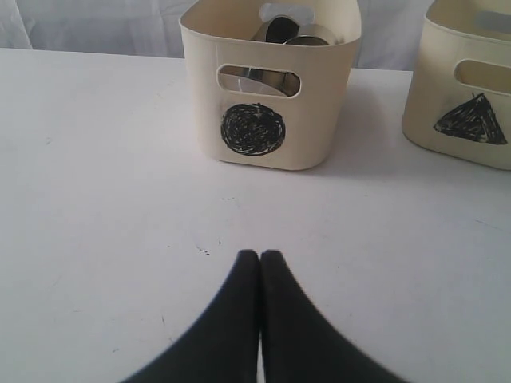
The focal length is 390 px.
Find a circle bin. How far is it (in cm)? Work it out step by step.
Location: (320, 120)
Edges: (191, 85), (346, 85)
Size in pixels = 346 − 191 = 155 px
Actual size ≈ 15.4 cm
Distance = focal length × actual size ÷ size in pixels = 390 × 15.4 ÷ 155 = 38.7 cm
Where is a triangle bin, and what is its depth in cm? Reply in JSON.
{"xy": [470, 96], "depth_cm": 40.5}
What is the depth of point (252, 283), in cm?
9.4
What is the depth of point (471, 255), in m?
0.343
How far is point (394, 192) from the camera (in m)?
0.413
